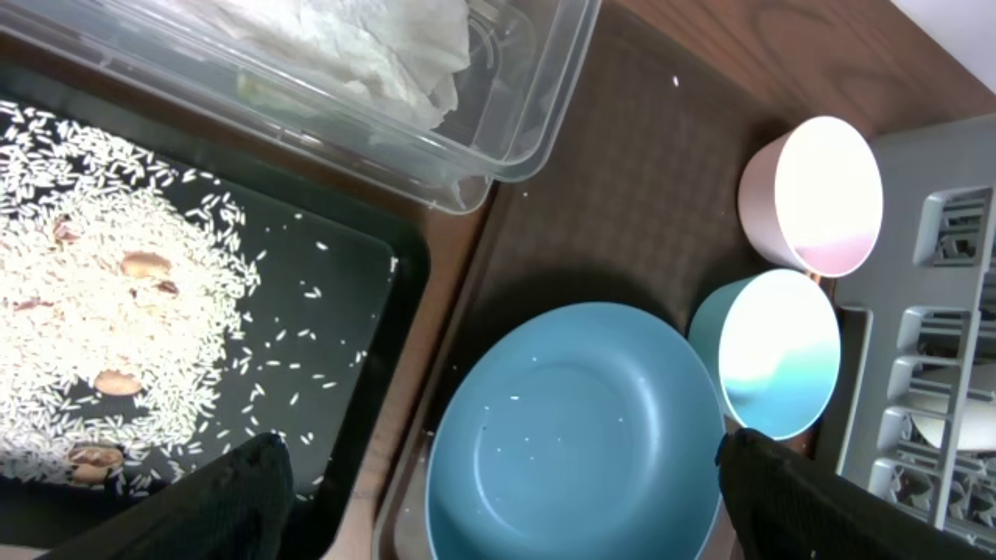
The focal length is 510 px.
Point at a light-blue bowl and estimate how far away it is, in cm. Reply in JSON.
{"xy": [763, 333], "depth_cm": 39.4}
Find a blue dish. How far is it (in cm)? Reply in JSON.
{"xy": [571, 469], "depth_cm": 33.5}
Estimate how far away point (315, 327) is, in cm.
28.2
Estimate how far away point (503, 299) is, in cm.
32.4
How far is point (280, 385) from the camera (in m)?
0.274
